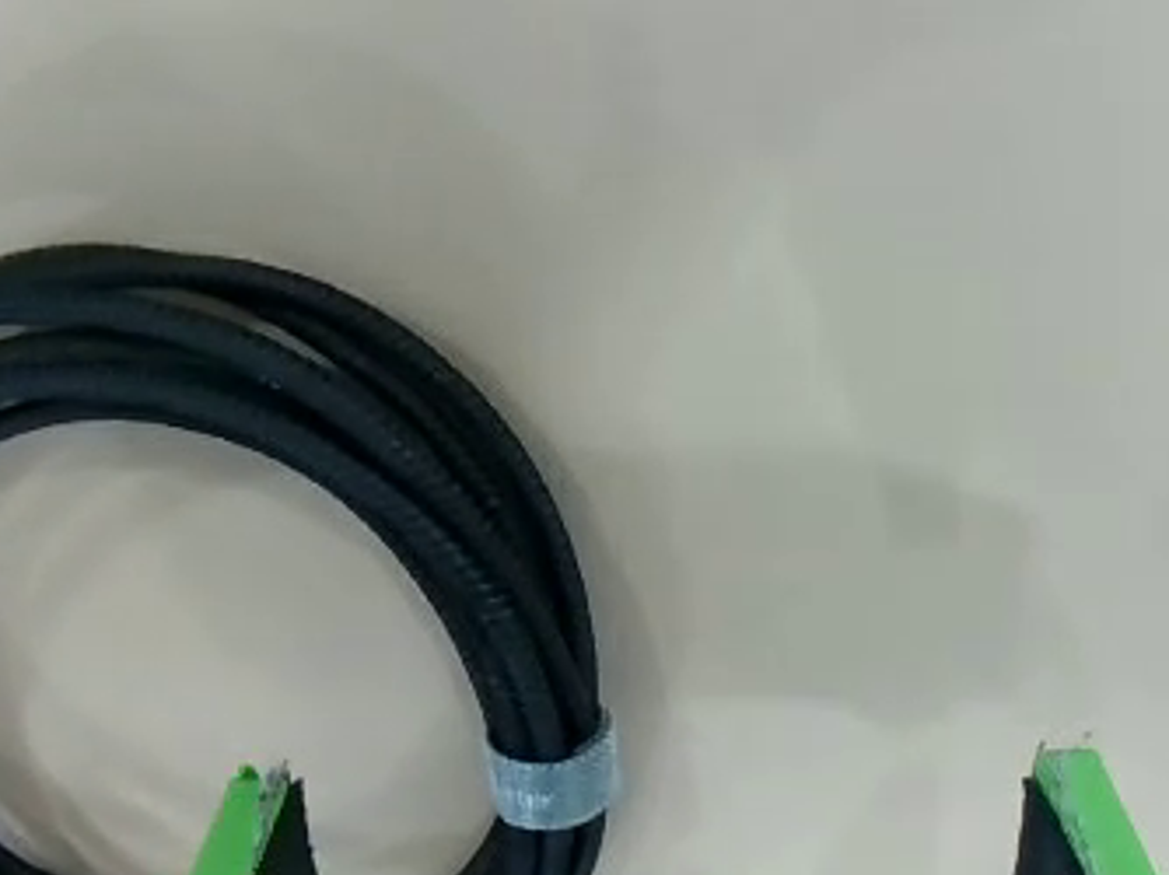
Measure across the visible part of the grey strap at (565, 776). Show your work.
Actual size ≈ 1.7 cm
Opposite edges: (496, 797), (616, 761)
Size in pixels = √((616 − 496)² + (797 − 761)²) = 125 px
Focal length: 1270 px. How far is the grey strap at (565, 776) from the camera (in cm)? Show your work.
Depth = focal length × actual size / size in pixels = 1270 × 1.7 / 125 = 17.3 cm
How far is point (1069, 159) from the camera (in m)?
0.145
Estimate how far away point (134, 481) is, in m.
0.170
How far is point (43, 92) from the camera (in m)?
0.151
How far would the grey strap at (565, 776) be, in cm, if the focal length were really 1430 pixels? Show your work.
Depth = focal length × actual size / size in pixels = 1430 × 1.7 / 125 = 19.4 cm
